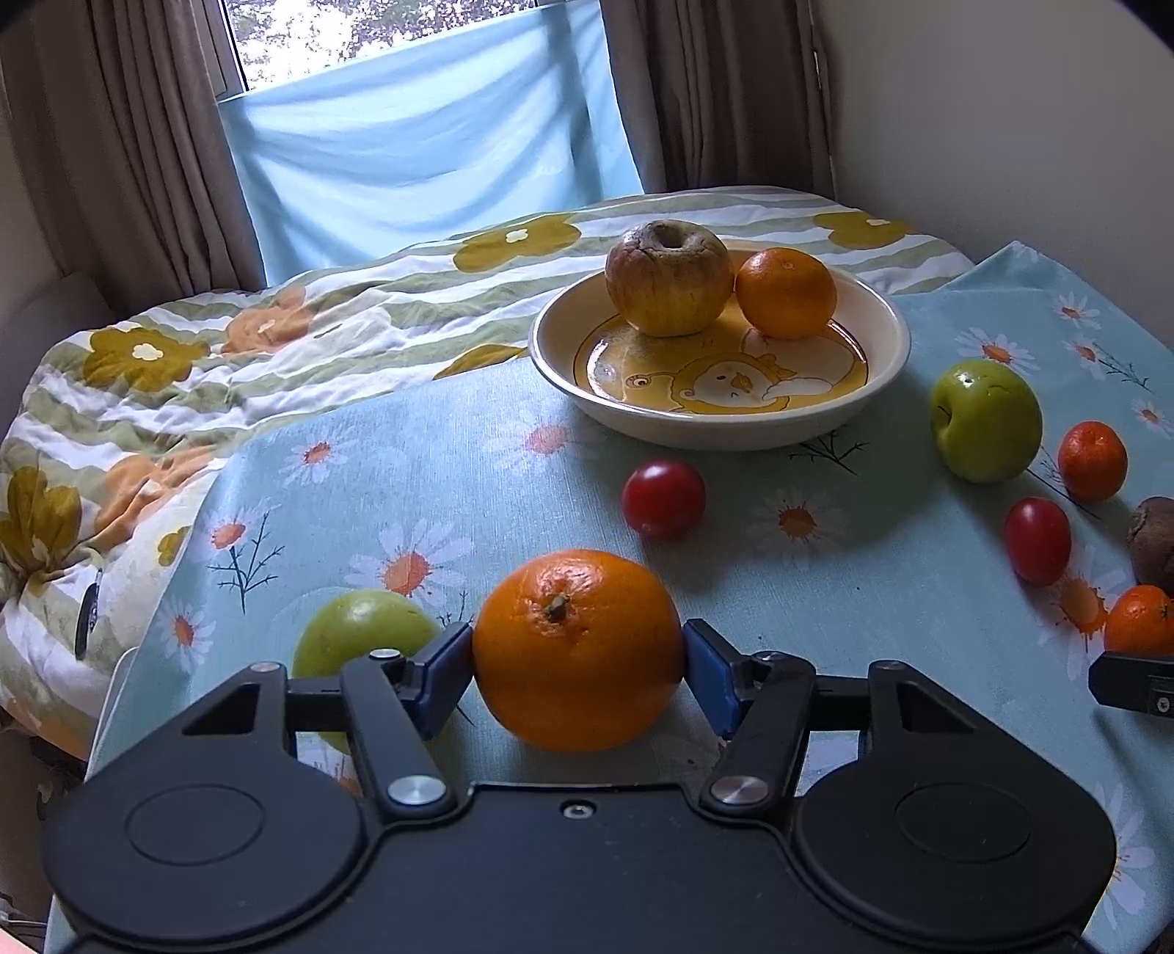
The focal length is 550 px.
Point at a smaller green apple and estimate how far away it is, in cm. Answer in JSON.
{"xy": [988, 422], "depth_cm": 17.3}
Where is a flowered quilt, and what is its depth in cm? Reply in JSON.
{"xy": [124, 432], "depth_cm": 74.9}
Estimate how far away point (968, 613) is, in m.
0.16
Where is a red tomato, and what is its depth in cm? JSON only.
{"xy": [662, 501], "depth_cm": 19.9}
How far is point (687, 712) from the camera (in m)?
0.16
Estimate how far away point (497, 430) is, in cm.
28.3
